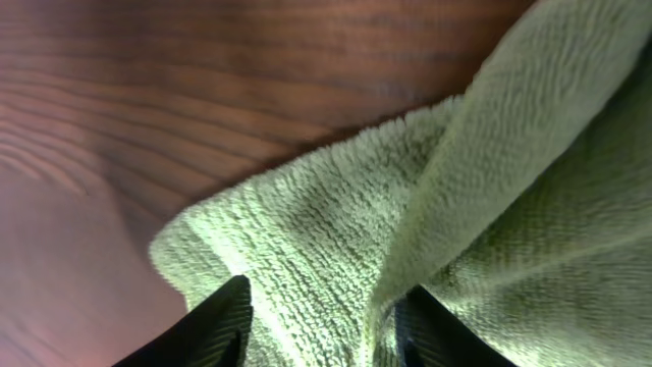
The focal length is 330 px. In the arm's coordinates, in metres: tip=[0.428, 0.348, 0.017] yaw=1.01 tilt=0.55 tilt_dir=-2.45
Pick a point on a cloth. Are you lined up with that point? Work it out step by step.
Cloth: at (481, 200)
Where the gripper would land: (353, 271)
Error right in the picture ≈ 0.037 m
Error up in the picture ≈ 0.034 m
Picture right, in the arm's axes = (cos(yaw), sin(yaw)) = (cos(1.01), sin(1.01)) = (0.532, 0.847)
Picture up, in the arm's axes = (-sin(yaw), cos(yaw)) = (-0.847, 0.532)
Move = error right * picture right + error up * picture up = 0.037 * (0.532, 0.847) + 0.034 * (-0.847, 0.532) = (-0.009, 0.049) m
Target = tip + move = (0.428, 0.348) + (-0.009, 0.049) = (0.419, 0.397) m
Length of the move = sqrt((-0.009)^2 + 0.049^2) = 0.050 m
Lined up (within 0.02 m)? 0.050 >= 0.02, so no
